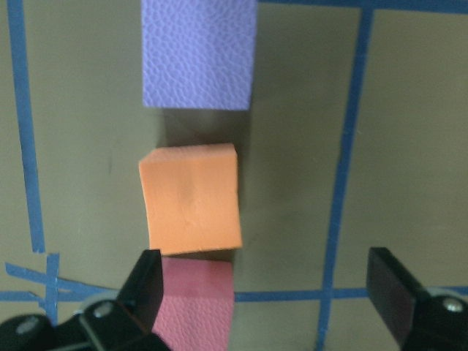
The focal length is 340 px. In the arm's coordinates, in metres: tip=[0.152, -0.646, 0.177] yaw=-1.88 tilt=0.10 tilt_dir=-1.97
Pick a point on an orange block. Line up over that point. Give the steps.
Orange block: pixel (189, 182)
Where the gripper would land: (243, 192)
Gap right in the picture ≈ -0.039 m
Gap up in the picture ≈ 0.022 m
Picture right, in the arm's axes = (cos(yaw), sin(yaw)) = (cos(-1.88), sin(-1.88)) = (-0.304, -0.953)
Picture up, in the arm's axes = (-sin(yaw), cos(yaw)) = (0.953, -0.304)
Move = gap right × picture right + gap up × picture up = -0.039 × (-0.304, -0.953) + 0.022 × (0.953, -0.304) = (0.033, 0.030) m
Target = tip + move = (0.152, -0.646) + (0.033, 0.030) = (0.185, -0.616) m
Distance to move = √(0.033² + 0.030²) = 0.045 m
Lined up before moving (within 0.02 m)? 0.045 ≥ 0.02, so no
